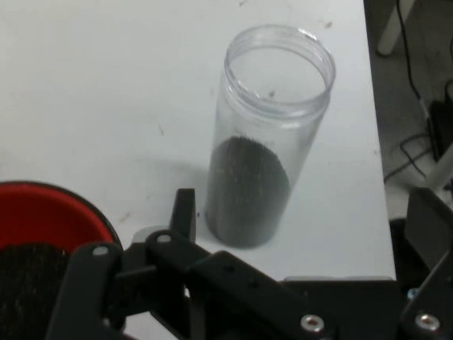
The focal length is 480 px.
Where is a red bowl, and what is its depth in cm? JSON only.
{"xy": [9, 212], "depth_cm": 34.4}
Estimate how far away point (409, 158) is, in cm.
113.5
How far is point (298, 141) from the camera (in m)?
0.279
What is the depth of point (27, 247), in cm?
35.5
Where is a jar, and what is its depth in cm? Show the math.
Position in the image: (279, 71)
Edges: (215, 127), (310, 145)
Span in the image = √((310 - 215)² + (145 - 127)²) = 97 px
Physical span ≈ 6.0 cm
Depth = focal length · physical span / span in the image = 480 · 6.0 / 97 = 29.7 cm
